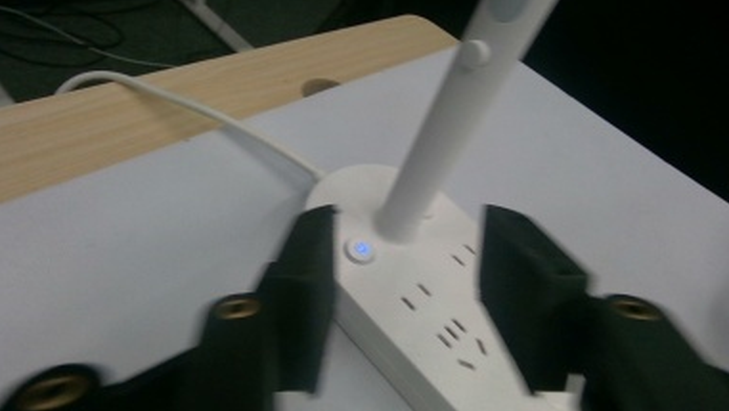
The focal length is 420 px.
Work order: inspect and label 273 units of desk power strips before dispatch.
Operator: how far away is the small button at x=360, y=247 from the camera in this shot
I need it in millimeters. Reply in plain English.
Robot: Somewhere near 214 mm.
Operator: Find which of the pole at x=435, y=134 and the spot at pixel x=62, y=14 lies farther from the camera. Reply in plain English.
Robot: The spot at pixel x=62, y=14 lies farther out.
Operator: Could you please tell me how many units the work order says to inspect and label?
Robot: The work order says to inspect and label 273 units.
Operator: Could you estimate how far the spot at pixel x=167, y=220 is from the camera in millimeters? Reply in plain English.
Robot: 231 mm.
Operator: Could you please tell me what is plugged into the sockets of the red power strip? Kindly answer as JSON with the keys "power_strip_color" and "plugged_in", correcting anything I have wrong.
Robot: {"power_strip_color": "white, not red", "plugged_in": "nothing visible in the sockets in view"}
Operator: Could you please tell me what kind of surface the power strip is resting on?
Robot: It is resting on a pale, flat tabletop.
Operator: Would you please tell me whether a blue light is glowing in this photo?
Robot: Yes, there is.
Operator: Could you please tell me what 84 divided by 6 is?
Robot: It is 14.
